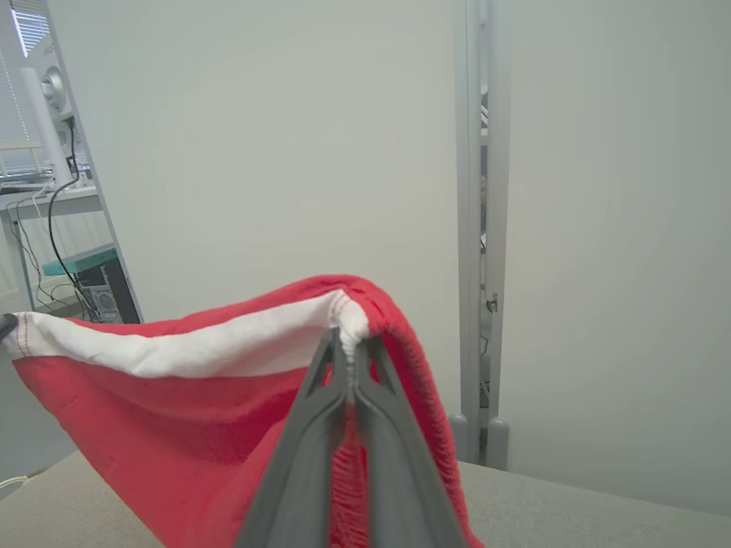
[request] closer one? the surface at column 67, row 39 / the surface at column 391, row 141
A: the surface at column 67, row 39
B: the surface at column 391, row 141
[reply] B
[request] How far are the surface at column 631, row 413 and the surface at column 181, row 287 from each other?
A: 23 inches
B: 41 inches
C: 7 inches
D: 12 inches
[reply] B
[request] Checking: how far is the surface at column 181, row 287 from my camera right now?
A: 154 inches
B: 79 inches
C: 300 inches
D: 40 inches
[reply] D
[request] camera to the surface at column 536, row 489 distance pls
A: 16 inches
B: 38 inches
C: 25 inches
[reply] A
[request] How far from the surface at column 391, row 141 is the surface at column 298, row 27?
A: 10 inches
B: 3 inches
C: 6 inches
[reply] A
[request] Give me the depth of the surface at column 298, row 27.
A: 14 inches
B: 27 inches
[reply] B
[request] How far back from the lens is the surface at column 693, row 492?
A: 46 inches
B: 23 inches
[reply] B
[request] If you measured straight from the surface at column 536, row 489 to the surface at column 693, row 492 with a ruler, what would you get?
A: 16 inches
B: 8 inches
C: 69 inches
D: 33 inches
[reply] A
